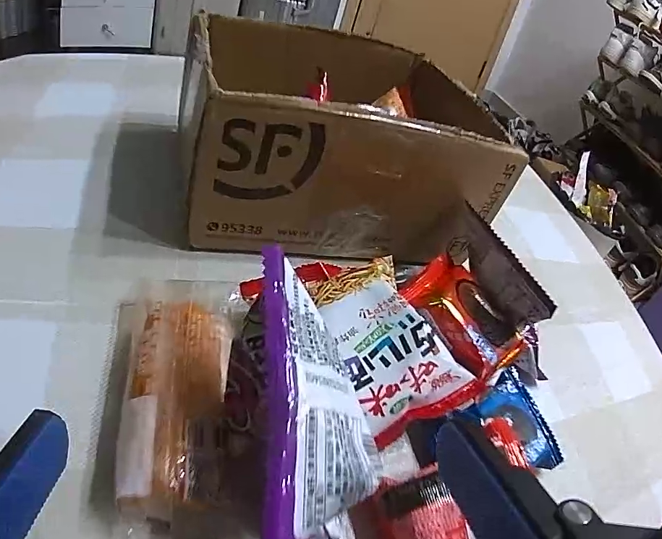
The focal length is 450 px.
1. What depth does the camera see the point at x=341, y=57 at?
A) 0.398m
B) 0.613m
A)
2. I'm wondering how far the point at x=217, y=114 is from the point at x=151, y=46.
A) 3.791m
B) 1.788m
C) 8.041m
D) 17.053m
B)
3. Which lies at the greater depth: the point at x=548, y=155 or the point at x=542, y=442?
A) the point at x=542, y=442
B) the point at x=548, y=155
B)
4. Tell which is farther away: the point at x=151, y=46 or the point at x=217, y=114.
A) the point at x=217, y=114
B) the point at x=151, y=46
B)
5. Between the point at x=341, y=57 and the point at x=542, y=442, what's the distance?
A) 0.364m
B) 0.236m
A)
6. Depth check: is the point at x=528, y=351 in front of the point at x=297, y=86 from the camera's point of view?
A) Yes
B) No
A)
